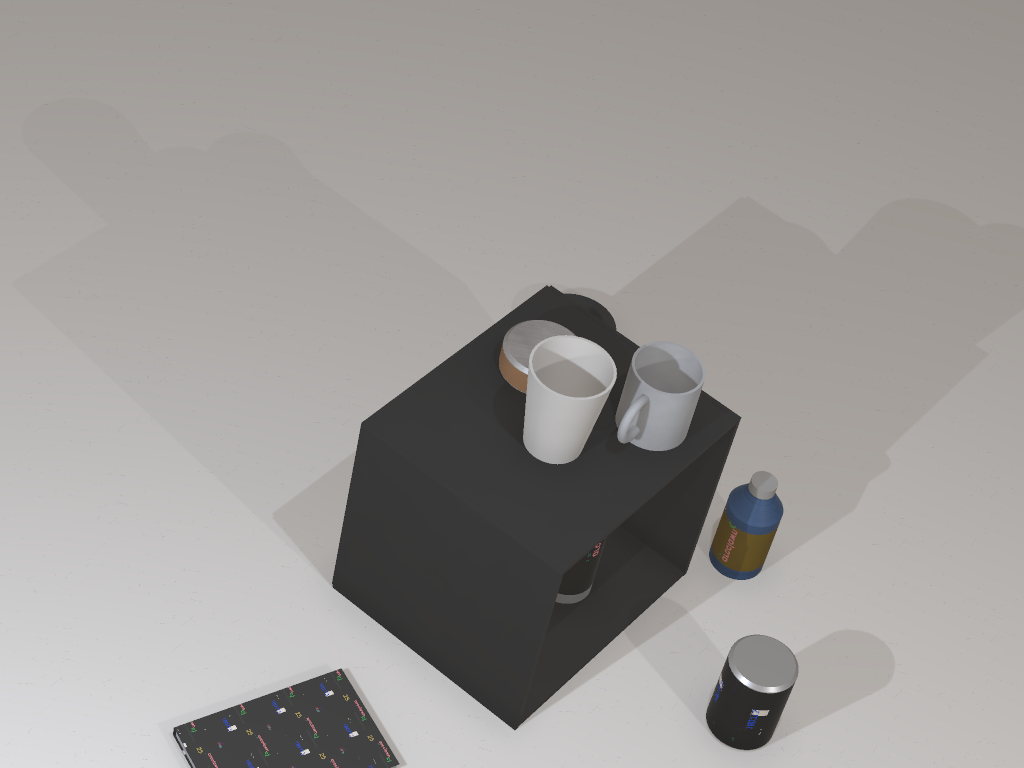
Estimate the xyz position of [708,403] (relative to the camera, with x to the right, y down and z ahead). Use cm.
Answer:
(20.4, 2.0, 246.3)

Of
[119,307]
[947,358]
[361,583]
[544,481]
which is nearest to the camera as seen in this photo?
[544,481]

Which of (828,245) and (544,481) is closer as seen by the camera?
(544,481)

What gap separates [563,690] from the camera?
249.9 cm

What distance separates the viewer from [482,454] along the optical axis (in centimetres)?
235.9

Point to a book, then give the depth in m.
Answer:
(290, 731), 2.388 m

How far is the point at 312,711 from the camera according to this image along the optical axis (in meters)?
2.409

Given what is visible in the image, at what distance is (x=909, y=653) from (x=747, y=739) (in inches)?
10.04

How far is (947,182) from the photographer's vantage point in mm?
3199

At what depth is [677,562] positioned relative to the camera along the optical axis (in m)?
2.631

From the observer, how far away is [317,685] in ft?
7.981

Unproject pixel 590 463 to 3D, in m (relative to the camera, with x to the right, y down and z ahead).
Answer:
(0.079, 0.080, 2.376)

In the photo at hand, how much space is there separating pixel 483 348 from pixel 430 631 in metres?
0.299

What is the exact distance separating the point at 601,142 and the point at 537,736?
97.0 cm

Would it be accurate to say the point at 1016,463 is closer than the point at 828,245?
Yes

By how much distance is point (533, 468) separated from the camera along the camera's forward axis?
2.358 m

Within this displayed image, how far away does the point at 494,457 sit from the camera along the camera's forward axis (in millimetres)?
2359

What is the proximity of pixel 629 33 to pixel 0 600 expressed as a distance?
1.311 meters

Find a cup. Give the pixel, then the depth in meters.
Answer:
[565,396], 2.281 meters
